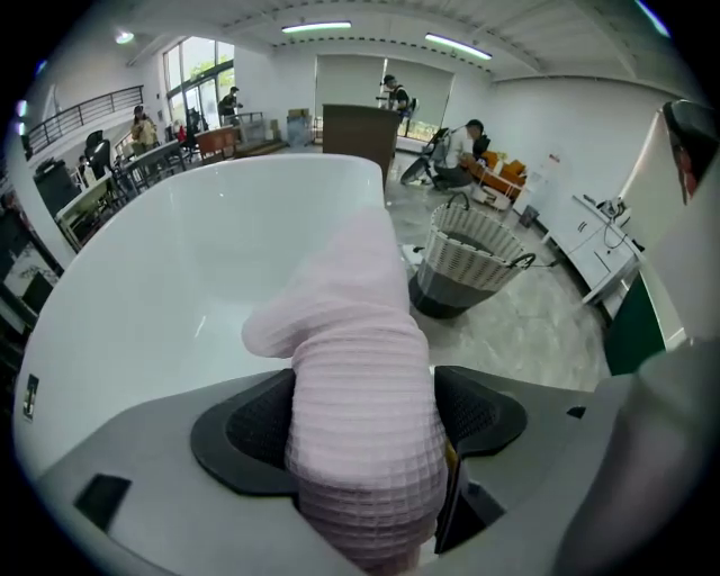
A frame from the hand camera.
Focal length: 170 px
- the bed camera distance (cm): not found
